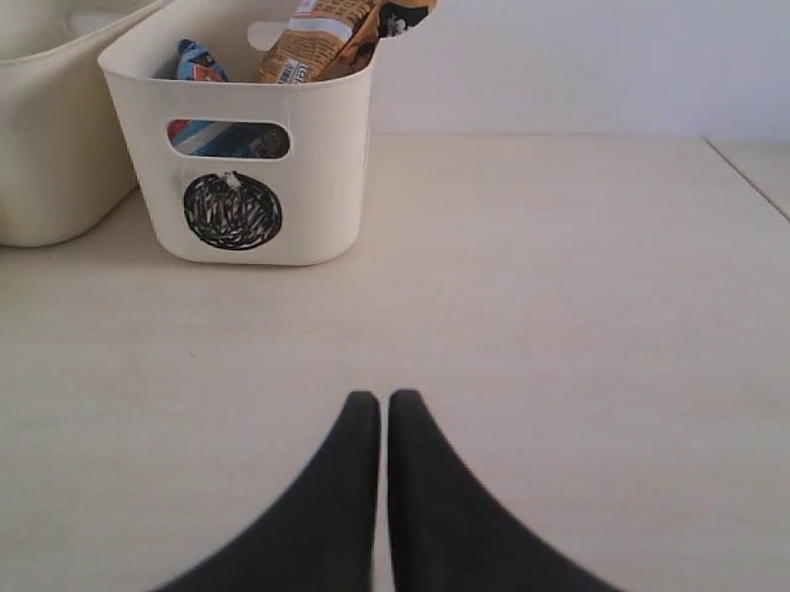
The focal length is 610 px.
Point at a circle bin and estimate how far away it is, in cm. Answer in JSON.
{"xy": [289, 210], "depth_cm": 42.4}
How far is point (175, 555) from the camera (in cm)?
27.6
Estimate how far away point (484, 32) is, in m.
0.610
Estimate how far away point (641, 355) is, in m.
0.389
